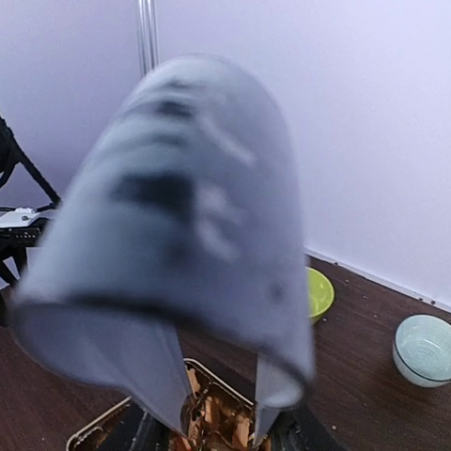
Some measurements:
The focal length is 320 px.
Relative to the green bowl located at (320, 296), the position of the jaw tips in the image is lower.
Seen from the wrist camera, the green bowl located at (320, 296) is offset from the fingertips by 6 inches to the right.
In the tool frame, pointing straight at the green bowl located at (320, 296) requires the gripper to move down.
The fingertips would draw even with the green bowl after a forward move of 12 inches.
